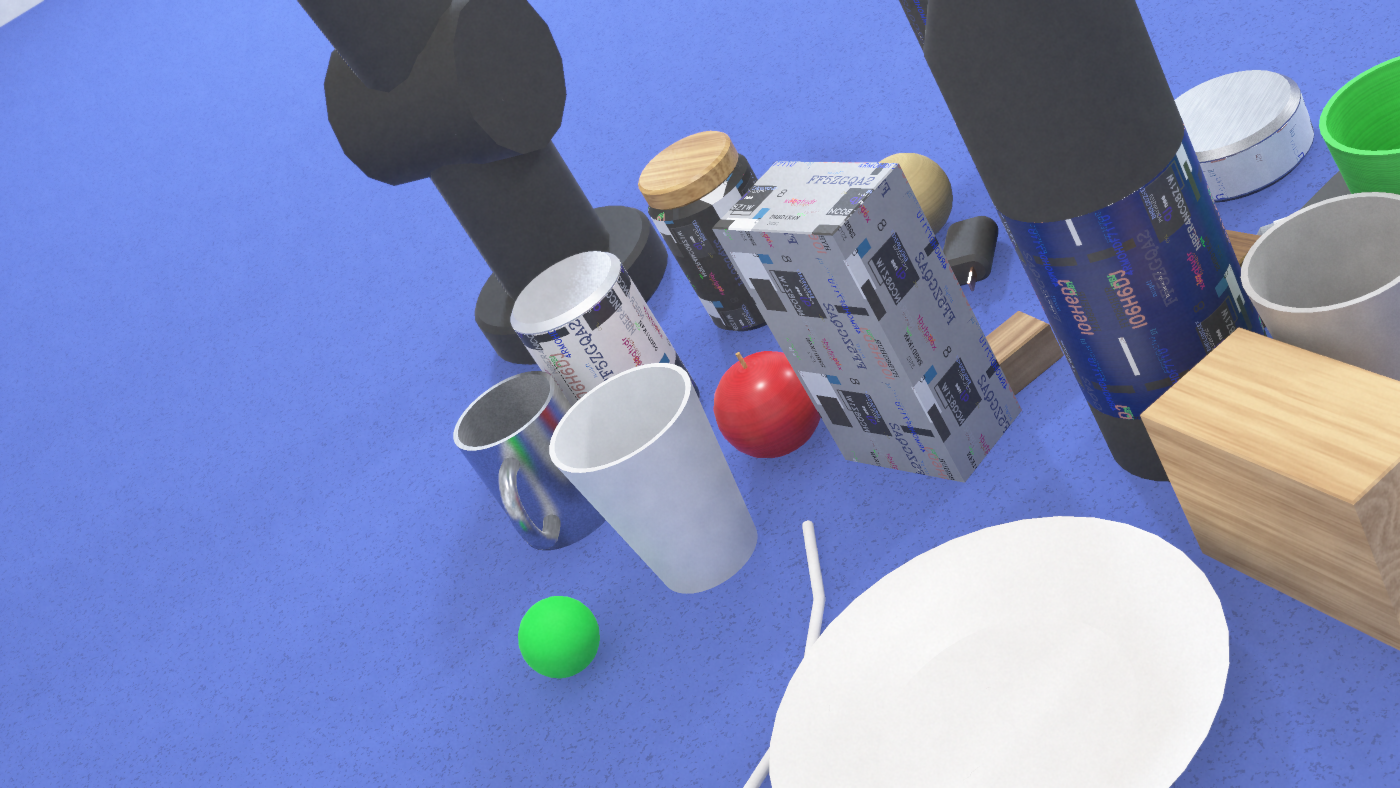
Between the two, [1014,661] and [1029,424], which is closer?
[1014,661]

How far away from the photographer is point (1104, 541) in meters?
0.789

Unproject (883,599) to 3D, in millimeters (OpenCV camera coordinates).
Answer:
(86, 96, 829)

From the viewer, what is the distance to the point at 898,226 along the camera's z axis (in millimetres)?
847

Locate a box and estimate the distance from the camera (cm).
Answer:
(870,315), 84.6 cm

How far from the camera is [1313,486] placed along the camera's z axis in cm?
66.0

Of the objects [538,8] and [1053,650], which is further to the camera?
[538,8]

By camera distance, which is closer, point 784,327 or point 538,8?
point 784,327

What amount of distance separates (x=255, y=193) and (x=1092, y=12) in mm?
1264

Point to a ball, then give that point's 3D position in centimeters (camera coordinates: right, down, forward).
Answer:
(558, 637), at (-7.2, 12.5, 90.6)

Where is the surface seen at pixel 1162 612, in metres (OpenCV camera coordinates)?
(0.196, 0.092, 0.748)

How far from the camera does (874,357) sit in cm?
87.0

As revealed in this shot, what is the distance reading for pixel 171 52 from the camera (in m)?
2.466

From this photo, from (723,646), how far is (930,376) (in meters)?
0.171

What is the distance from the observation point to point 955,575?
0.824 metres

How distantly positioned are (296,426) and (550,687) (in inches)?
18.71

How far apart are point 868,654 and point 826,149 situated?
0.539 meters

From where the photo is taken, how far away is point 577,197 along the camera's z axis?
120.7cm

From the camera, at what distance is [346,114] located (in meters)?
1.152
